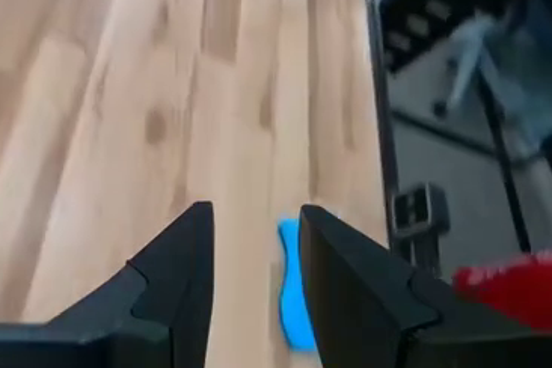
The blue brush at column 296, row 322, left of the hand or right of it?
right
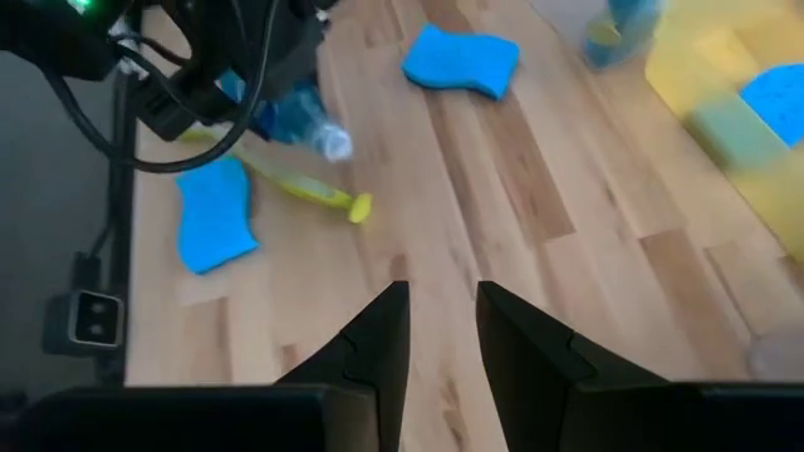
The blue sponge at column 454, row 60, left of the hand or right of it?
right
